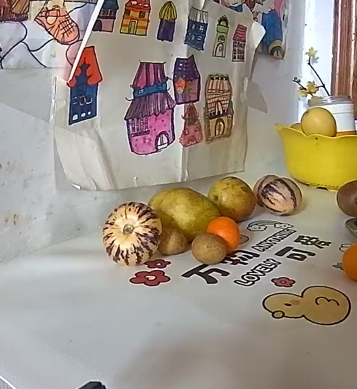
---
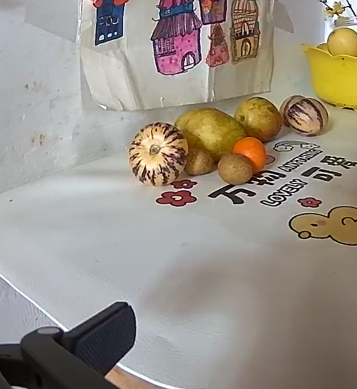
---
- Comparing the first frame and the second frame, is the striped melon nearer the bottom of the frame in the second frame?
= no
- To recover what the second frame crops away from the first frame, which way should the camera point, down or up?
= up
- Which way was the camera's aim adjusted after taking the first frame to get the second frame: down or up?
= down
